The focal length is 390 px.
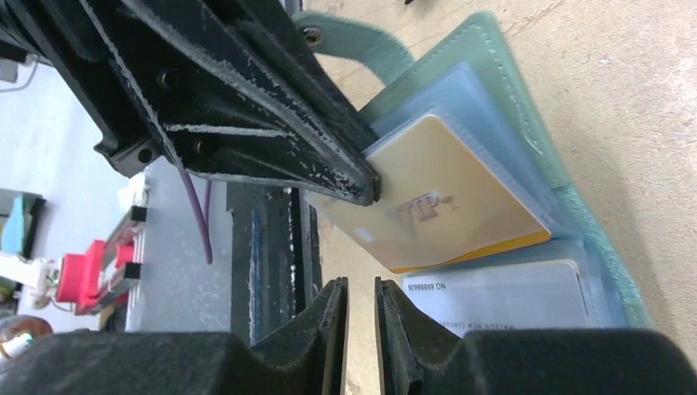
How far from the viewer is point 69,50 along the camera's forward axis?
0.13 m

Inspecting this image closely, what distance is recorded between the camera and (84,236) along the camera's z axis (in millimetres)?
2401

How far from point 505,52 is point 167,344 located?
0.11 metres

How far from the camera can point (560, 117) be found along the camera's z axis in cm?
16.9

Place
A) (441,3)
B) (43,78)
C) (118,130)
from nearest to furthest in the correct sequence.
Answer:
(118,130), (441,3), (43,78)

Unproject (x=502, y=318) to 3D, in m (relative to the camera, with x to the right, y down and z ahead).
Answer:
(0.056, 0.044, 0.138)

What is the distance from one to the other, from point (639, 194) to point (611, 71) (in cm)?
5.3

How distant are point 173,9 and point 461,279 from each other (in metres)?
0.13

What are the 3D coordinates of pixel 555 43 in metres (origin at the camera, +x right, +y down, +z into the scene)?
(0.097, -0.072, 0.177)

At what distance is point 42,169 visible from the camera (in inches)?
94.00

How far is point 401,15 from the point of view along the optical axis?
27.1 cm

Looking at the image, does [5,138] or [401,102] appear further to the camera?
[5,138]

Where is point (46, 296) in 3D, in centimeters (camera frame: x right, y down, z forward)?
(-68.0, 22.2, 90.3)

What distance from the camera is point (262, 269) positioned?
14.16 inches

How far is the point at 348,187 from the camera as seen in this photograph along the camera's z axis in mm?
135

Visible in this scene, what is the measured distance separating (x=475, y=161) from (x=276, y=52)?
72 millimetres

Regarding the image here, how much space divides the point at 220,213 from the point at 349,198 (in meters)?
0.35

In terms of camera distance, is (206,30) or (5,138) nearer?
(206,30)

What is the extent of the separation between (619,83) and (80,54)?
0.19 meters

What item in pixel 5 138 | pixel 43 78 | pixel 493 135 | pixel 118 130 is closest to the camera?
pixel 493 135

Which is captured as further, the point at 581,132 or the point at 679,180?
the point at 581,132

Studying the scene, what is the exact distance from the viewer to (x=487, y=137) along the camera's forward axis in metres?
0.11

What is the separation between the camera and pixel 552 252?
0.12 m
